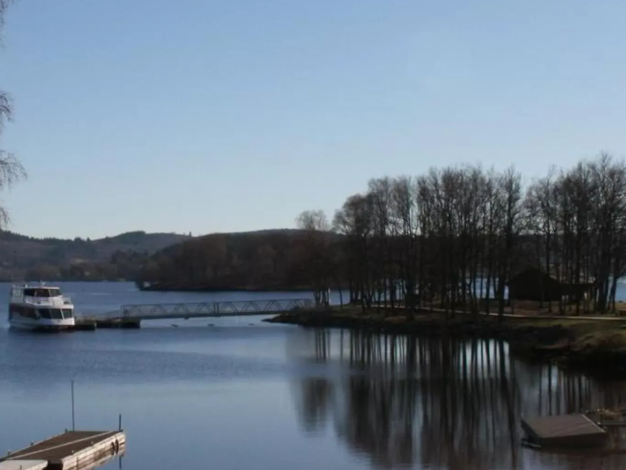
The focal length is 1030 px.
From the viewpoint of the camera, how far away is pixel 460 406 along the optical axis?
49485 mm

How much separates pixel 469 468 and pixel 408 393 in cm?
2093

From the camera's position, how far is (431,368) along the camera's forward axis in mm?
68231

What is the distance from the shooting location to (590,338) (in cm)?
6808

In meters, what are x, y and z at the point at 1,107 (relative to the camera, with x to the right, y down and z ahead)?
(-4.68, -1.91, 15.13)

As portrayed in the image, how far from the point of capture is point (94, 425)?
4111cm

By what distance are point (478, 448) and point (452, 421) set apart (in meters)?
6.60

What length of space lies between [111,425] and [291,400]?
38.8ft

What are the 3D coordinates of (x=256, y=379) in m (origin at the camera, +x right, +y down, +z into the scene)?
(-3.35, 8.37, 60.27)

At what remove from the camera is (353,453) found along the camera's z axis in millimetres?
36399

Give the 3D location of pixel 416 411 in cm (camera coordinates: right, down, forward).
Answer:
(461, 800, 4796)

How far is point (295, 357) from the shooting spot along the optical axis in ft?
249

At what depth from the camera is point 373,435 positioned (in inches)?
1609

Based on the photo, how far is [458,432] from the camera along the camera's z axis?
41801 mm

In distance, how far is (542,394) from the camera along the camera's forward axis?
53591mm

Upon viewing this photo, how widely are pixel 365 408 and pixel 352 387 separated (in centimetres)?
822
